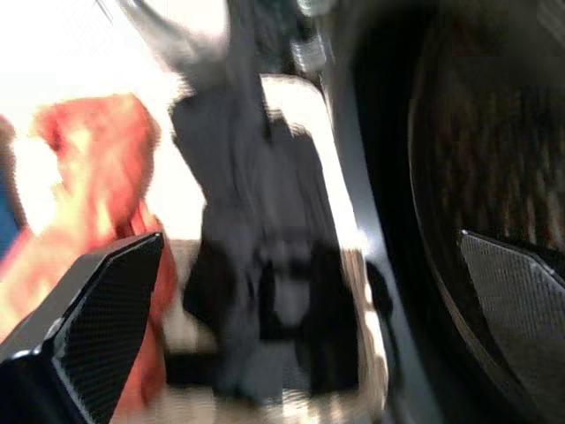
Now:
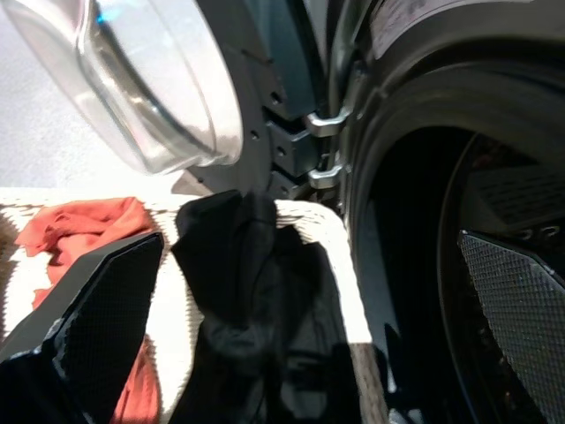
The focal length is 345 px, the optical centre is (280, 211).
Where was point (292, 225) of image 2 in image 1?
[282, 118]
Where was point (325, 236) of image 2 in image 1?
[310, 123]
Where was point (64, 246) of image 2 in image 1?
[74, 140]
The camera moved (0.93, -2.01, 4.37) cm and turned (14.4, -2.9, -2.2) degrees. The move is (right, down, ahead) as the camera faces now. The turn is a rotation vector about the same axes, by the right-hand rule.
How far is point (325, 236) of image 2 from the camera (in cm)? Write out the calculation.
Same point in image 1: (310, 123)
Lens distortion: small
Corrected for the turn = (310, 123) rotated by (-14.4, 2.9, 2.2) degrees = (328, 213)
Shift in y = 213 - 236 = -23 px
Pixels from centre = 213 - 211 = 2 px
Depth = (focal length × move down - pixels from centre × move ahead) / shift = (345 × (-2.01) - 2 × 4.37) / (-23) = (-693.45 - 8.74) / (-23) = -702.19 / (-23) = 30.5 cm
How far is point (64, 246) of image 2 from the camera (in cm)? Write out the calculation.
Same point in image 1: (74, 140)
Lens distortion: small
Corrected for the turn = (74, 140) rotated by (-14.4, 2.9, 2.2) degrees = (102, 221)
Shift in x = 102 - 64 = 38 px
Pixels from centre = 102 - 280 = -178 px
Depth = (focal length × move right - pixels from centre × move ahead) / shift = (345 × 0.93 - (-178) × 4.37) / 38 = (320.85 - (-777.86)) / 38 = 1098.71 / 38 = 28.9 cm
